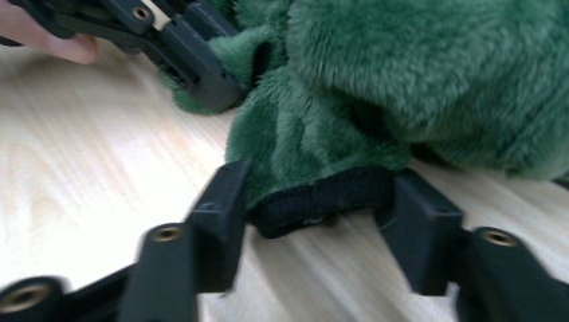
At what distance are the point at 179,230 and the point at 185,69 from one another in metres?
0.082

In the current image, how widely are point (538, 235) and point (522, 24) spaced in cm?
7.4

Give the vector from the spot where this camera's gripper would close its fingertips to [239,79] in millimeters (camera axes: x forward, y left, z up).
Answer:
(7, 27, 40)

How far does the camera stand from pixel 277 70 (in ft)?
0.341

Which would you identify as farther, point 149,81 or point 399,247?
point 149,81

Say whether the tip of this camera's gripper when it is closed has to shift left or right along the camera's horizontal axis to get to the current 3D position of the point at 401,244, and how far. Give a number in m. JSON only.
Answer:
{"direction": "right", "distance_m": 0.023}

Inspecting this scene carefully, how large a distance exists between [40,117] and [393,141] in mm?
185

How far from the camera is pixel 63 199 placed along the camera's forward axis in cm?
13.1

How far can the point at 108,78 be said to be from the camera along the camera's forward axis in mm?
172

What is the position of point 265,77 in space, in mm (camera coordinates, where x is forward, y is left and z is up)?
(106, 7, 30)

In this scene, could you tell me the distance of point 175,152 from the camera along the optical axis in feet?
0.451

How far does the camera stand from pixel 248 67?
11.1cm

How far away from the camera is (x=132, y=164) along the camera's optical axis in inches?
5.38

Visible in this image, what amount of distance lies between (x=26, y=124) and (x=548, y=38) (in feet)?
0.739

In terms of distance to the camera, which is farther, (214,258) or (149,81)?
(149,81)

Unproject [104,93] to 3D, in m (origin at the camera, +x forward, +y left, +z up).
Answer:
(0.165, 0.103, 0.039)

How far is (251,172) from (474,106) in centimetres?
6.6

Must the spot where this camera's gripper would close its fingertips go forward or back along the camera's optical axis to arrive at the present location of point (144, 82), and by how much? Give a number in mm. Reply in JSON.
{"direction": "forward", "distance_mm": 54}

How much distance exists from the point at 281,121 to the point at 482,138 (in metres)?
0.060

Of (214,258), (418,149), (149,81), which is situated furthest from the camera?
(149,81)

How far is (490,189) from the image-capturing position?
11.2 cm

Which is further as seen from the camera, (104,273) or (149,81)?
(149,81)

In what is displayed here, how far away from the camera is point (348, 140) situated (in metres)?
0.083

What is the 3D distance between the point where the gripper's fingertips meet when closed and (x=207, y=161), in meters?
0.048

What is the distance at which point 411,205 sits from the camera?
0.240ft

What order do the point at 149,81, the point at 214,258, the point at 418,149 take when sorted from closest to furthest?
the point at 214,258
the point at 418,149
the point at 149,81

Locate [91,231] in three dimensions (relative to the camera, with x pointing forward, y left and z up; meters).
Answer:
(0.121, 0.080, -0.030)
